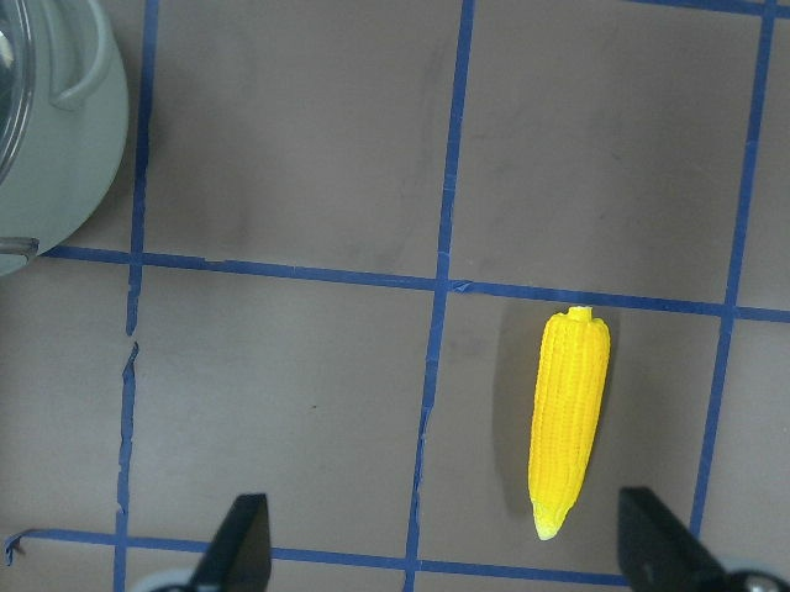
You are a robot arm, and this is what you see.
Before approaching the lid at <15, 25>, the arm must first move 0.222 m to the left and 0.190 m up.
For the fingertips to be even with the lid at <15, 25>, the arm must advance 0.169 m.
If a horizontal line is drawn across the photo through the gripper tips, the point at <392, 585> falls below it.
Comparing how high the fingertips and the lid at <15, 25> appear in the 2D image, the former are lower.
